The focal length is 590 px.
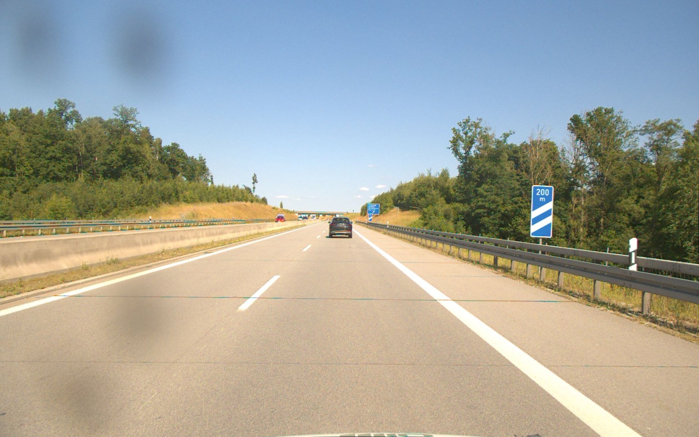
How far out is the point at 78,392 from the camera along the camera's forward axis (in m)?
5.11

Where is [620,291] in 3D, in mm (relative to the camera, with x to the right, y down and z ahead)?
(6359, 1759, 14104)

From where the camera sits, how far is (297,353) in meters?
6.69

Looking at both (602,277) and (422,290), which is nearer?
(602,277)

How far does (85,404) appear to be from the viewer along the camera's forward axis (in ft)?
15.8

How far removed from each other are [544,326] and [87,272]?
11.8 m

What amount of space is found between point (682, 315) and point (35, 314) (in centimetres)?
1074

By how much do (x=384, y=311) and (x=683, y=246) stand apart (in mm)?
75799

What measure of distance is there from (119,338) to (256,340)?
1.74 metres

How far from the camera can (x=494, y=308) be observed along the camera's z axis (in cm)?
1019

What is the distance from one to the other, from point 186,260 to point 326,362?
1531cm

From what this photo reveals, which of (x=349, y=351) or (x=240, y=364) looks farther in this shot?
(x=349, y=351)

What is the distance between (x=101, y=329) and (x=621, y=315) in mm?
8067

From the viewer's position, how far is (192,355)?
6511mm

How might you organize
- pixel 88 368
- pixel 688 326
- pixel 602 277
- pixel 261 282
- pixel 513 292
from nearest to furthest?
pixel 88 368 < pixel 688 326 < pixel 602 277 < pixel 513 292 < pixel 261 282

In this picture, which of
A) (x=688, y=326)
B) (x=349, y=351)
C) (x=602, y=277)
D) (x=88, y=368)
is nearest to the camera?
(x=88, y=368)

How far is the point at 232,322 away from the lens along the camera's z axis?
28.2 ft

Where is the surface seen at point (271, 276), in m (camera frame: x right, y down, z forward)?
(-2.18, 1.53, 15.24)

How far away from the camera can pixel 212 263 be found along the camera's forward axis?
1899cm

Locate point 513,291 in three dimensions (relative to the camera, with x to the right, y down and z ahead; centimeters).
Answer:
(342, 158, 1275)

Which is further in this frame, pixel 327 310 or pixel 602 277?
pixel 602 277

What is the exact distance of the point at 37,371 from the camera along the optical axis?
5803 mm

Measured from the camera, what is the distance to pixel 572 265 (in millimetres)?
13212
